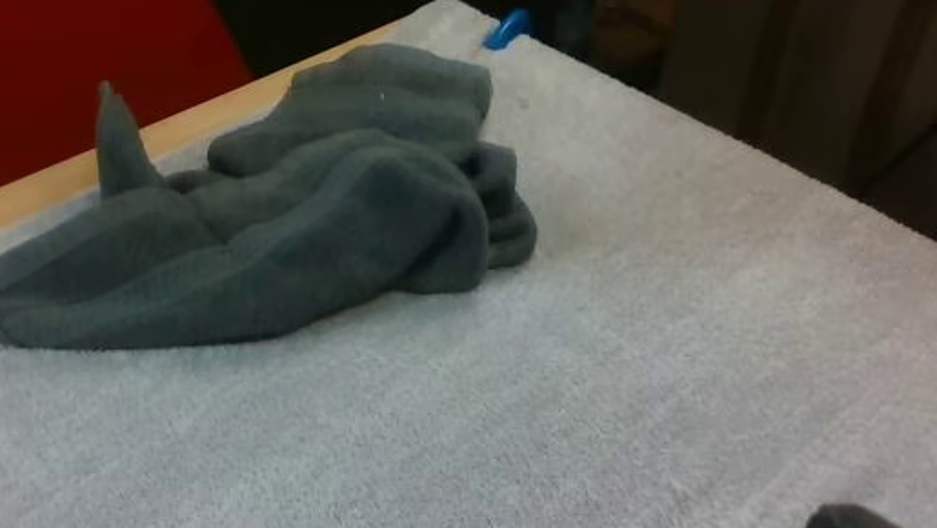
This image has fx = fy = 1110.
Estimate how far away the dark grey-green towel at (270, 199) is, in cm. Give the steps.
Real size ≈ 25.8 cm
Endpoints: (42, 234), (515, 162)
Size in pixels = √((515 - 42)² + (234 - 162)²) = 478 px
Depth = focal length · real size / size in pixels = 1110 · 25.8 / 478 = 59.9 cm
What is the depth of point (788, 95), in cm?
136.8
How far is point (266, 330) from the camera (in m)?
0.565
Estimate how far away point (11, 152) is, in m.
1.042
